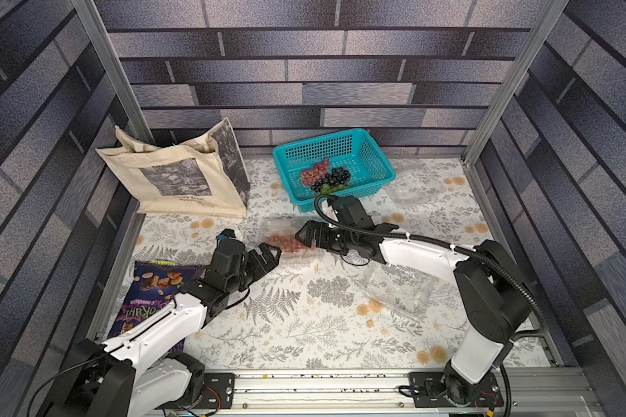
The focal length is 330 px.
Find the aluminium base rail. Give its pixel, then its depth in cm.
(352, 411), 74.8 cm
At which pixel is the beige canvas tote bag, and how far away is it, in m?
(207, 174), 0.949 m
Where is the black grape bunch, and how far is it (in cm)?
(337, 175), 113.3 cm
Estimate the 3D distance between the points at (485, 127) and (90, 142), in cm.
124.6
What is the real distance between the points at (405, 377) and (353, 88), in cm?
82.8
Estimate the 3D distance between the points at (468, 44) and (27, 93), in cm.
110.8
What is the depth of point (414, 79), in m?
1.042
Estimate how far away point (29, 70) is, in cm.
68.1
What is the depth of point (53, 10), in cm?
75.3
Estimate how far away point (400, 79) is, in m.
1.040
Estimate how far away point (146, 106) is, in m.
1.097
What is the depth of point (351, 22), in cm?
90.6
